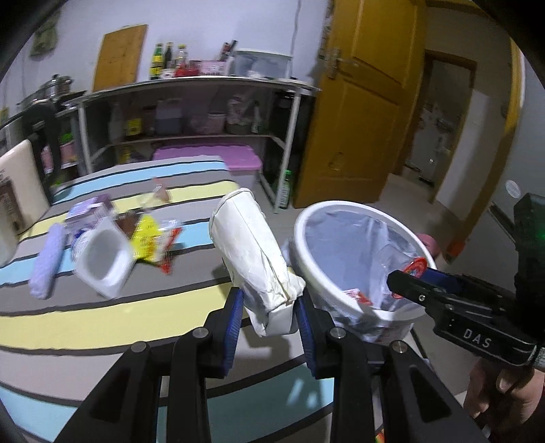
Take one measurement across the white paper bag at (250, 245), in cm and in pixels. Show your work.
Real size ≈ 9.8 cm
Opposite edges: (226, 194), (292, 332)
Size in pixels = √((292 − 226)² + (332 − 194)²) = 153 px
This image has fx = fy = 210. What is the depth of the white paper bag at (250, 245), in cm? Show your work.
Depth = focal length × real size / size in pixels = 210 × 9.8 / 153 = 13.5 cm
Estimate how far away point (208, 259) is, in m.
0.22
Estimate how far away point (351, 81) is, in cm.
80.6
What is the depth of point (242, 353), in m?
0.15
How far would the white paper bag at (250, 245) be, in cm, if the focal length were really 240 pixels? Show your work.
Depth = focal length × real size / size in pixels = 240 × 9.8 / 153 = 15.4 cm
